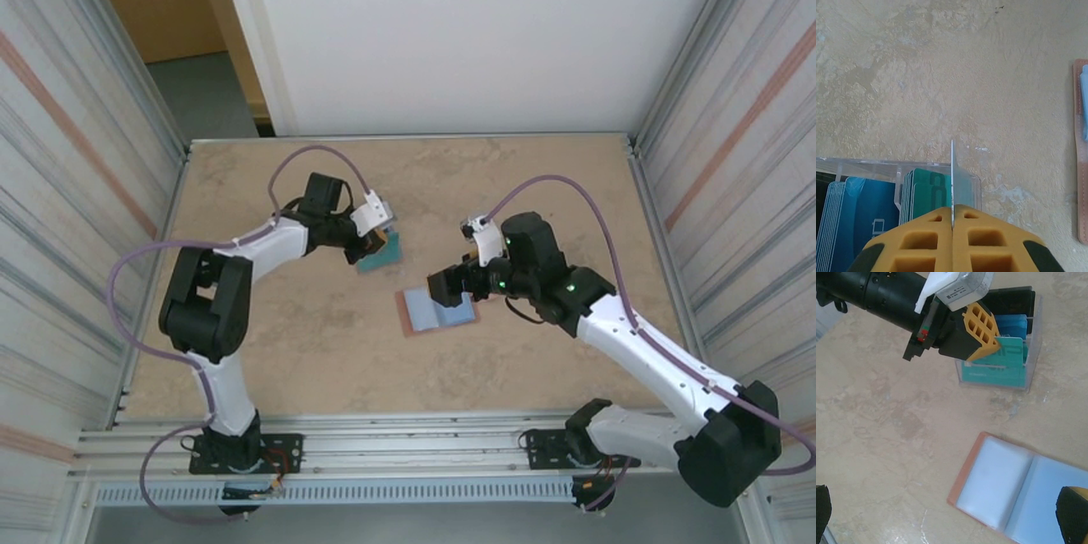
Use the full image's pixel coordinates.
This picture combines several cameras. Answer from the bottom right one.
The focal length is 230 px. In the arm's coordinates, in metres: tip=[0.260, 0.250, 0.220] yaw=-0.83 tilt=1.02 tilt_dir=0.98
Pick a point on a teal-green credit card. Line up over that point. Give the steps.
Teal-green credit card: at (1011, 350)
Spot straight below the gripper: (1006, 525)
Offset right in the picture ≈ 0.037 m
Offset up in the picture ≈ 0.196 m
Picture right, in the arm's axes = (cos(yaw), sin(yaw)) = (cos(-0.83), sin(-0.83)) = (0.675, -0.738)
Picture up, in the arm's axes = (-sin(yaw), cos(yaw)) = (0.738, 0.675)
Move = offset right × picture right + offset up × picture up = 0.037 × (0.675, -0.738) + 0.196 × (0.738, 0.675) = (0.170, 0.105) m
Target = tip + move = (0.260, 0.250) + (0.170, 0.105) = (0.430, 0.355) m
Distance to move = √(0.170² + 0.105²) = 0.200 m
Lined up before the move (within 0.02 m)? 0.200 ≥ 0.02, so no
